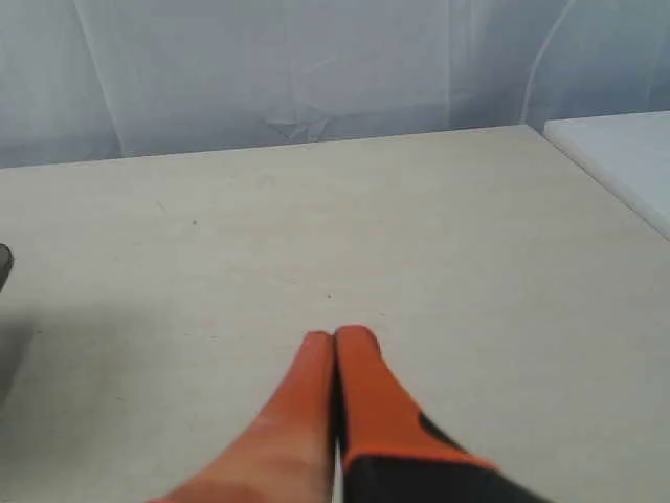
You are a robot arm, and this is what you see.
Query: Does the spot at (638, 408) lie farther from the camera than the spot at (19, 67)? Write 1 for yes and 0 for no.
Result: 0
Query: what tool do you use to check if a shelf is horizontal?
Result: a spirit level
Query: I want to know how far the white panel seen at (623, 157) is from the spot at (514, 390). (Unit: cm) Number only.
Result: 39.3
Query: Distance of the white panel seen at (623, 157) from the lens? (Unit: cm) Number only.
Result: 60.8
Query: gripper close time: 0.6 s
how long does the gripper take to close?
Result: 0.6 s
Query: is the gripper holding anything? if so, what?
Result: nothing visible
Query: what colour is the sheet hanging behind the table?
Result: pale bluish grey
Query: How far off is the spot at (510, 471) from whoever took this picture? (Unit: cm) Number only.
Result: 29.6
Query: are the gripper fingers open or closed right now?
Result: closed, or very nearly
